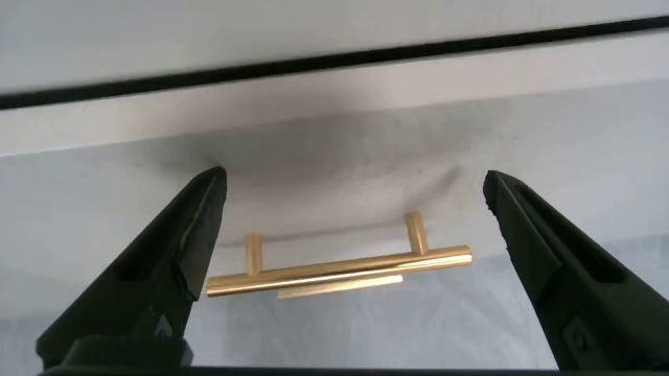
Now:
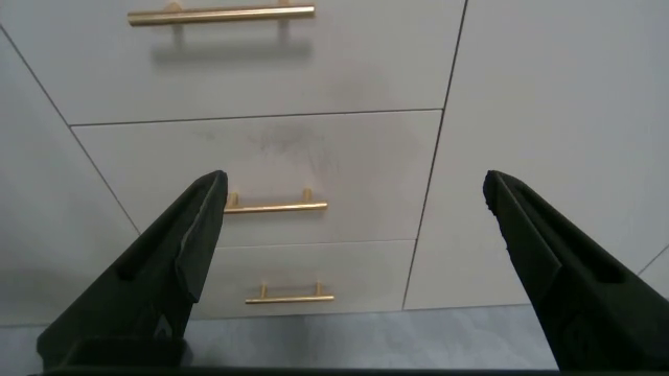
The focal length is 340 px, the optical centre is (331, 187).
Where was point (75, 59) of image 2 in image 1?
out of view
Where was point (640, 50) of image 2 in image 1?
out of view
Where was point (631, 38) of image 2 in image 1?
out of view
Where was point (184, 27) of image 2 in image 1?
out of view
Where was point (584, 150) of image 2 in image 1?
out of view
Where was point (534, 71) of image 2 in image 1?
out of view
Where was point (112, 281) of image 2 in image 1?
on the gripper
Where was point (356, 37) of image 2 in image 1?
out of view
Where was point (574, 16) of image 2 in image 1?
out of view
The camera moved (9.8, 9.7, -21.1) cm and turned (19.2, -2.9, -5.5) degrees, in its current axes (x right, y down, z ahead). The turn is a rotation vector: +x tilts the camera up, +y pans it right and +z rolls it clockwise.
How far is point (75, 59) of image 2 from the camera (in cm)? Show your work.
Match in image 1: out of view, so can't triangulate
Estimated depth ≈ 28.6 cm
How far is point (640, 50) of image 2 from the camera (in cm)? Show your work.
Match in image 1: out of view, so can't triangulate
Estimated depth ≈ 29.7 cm
